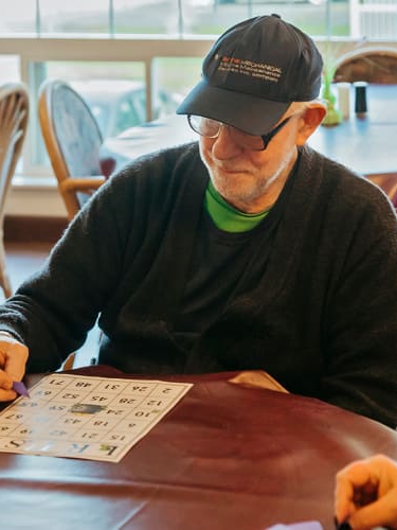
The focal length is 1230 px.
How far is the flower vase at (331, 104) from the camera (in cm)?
385.2
